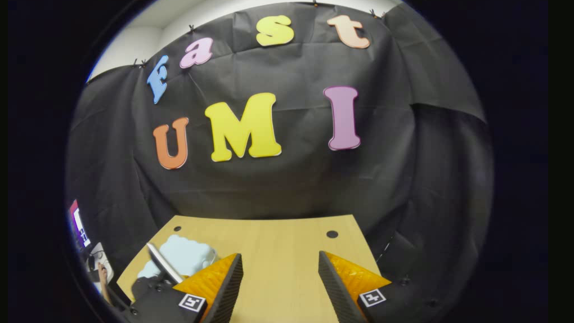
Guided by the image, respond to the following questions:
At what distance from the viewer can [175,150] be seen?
2.808 feet

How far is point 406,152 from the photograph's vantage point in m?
0.828

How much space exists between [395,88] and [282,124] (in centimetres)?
64.3

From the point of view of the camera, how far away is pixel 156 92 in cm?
77.6

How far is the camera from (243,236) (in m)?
0.800

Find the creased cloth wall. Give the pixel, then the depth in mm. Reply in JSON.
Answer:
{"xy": [267, 182], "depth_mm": 881}

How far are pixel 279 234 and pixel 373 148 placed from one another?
2.152 ft

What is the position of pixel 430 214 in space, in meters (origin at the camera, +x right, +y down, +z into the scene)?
(0.831, 0.286, 0.777)

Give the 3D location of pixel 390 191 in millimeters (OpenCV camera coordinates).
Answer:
(564, 154, 879)

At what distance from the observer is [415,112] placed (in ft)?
2.644

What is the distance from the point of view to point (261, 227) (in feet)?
2.868

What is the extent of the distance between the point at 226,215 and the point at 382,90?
1118mm

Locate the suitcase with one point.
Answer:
(182, 255)

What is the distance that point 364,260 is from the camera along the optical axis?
57.9cm

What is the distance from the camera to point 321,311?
36.9cm

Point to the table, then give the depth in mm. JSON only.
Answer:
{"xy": [278, 238], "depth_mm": 773}

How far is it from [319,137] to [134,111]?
105.3cm

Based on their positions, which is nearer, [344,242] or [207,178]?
[344,242]
